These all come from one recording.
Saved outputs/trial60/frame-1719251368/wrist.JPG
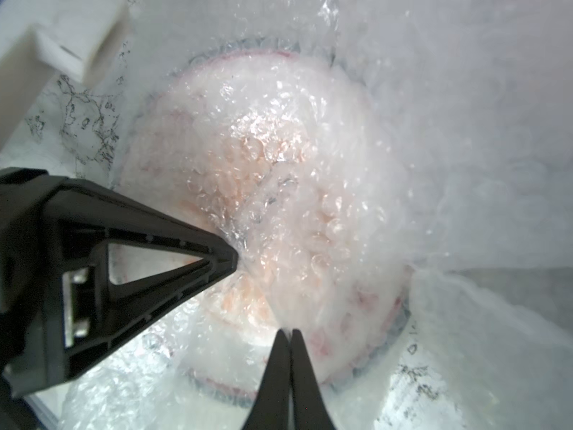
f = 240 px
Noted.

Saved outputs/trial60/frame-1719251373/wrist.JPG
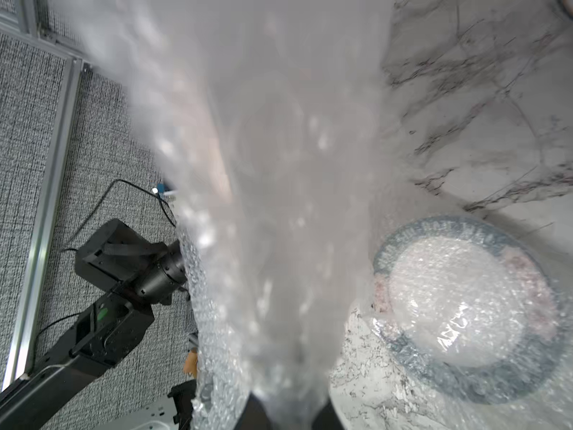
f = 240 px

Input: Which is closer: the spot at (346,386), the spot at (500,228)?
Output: Should be the spot at (500,228).
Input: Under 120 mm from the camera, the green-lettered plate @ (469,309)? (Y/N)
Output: N
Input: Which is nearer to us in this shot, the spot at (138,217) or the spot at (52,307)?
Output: the spot at (52,307)
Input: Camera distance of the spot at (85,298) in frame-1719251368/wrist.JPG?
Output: I'd estimate 95 mm.
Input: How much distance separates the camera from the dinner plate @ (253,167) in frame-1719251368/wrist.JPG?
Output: The camera is 138 mm from the dinner plate @ (253,167) in frame-1719251368/wrist.JPG.
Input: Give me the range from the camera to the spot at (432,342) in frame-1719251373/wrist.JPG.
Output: It's 288 mm away.
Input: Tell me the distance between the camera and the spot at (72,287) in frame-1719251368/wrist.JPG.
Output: 90 mm from the camera.
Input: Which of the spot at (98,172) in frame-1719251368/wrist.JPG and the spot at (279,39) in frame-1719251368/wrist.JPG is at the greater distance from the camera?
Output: Probably the spot at (98,172) in frame-1719251368/wrist.JPG.
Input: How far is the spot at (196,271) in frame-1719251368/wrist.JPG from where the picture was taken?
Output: It's about 127 mm away.
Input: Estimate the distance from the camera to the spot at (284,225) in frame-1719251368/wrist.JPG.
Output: About 134 mm from the camera.
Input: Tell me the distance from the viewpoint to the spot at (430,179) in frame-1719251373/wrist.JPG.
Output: Around 312 mm.
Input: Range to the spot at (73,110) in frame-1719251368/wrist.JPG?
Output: Depth: 188 mm.
